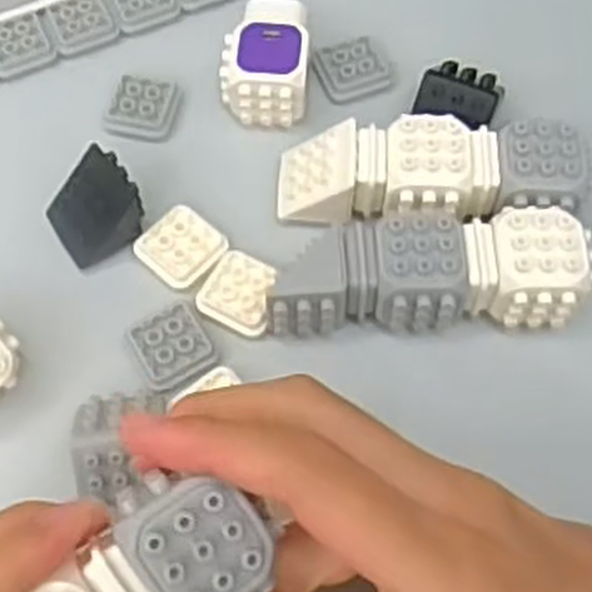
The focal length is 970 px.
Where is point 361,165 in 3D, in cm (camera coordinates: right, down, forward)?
(2.3, -4.7, 34.5)

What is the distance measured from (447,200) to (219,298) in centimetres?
8.8

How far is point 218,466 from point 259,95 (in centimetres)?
19.1

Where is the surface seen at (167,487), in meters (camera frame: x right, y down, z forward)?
(-0.030, 0.045, 0.228)

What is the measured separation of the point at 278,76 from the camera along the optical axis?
36.6 cm

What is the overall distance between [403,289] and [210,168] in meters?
0.103

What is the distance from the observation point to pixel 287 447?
0.716ft

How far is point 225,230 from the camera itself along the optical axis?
0.369 m

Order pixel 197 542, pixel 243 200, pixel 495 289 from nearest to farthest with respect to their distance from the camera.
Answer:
pixel 197 542 < pixel 495 289 < pixel 243 200

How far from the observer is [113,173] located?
0.348 meters

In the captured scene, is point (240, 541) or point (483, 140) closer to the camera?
point (240, 541)

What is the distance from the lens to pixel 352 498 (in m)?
0.216

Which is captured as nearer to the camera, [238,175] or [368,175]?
[368,175]

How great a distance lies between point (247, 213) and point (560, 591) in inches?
7.59

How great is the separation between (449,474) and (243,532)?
5.2cm

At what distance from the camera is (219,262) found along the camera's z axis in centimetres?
35.4

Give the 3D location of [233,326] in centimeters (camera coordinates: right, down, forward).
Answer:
(-2.2, 1.1, 34.5)

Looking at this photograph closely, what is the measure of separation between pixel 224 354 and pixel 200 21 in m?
0.156

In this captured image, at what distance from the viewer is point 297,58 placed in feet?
1.202

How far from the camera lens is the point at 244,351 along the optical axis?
1.129 feet

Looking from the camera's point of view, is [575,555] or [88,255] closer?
[575,555]

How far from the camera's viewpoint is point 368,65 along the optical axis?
39.2cm

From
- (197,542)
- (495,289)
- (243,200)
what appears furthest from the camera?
(243,200)
